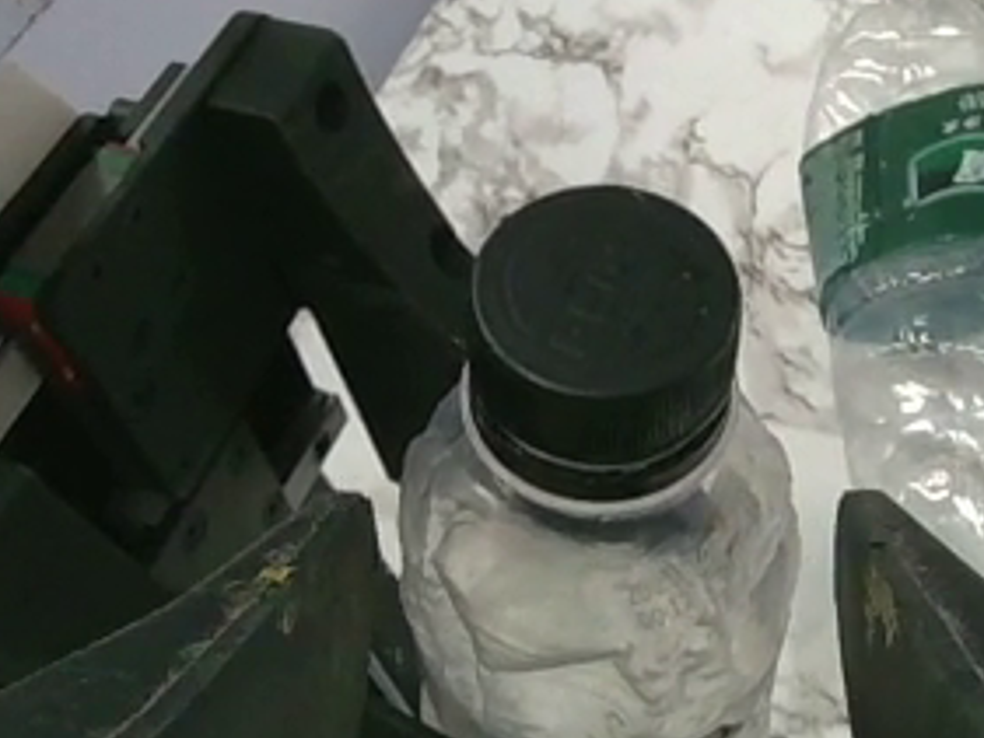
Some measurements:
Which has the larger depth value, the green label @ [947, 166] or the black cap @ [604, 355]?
The green label is the farther one.
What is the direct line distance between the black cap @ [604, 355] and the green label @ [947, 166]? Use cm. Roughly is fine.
I get 26 centimeters.
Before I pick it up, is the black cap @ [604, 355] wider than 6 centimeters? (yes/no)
no
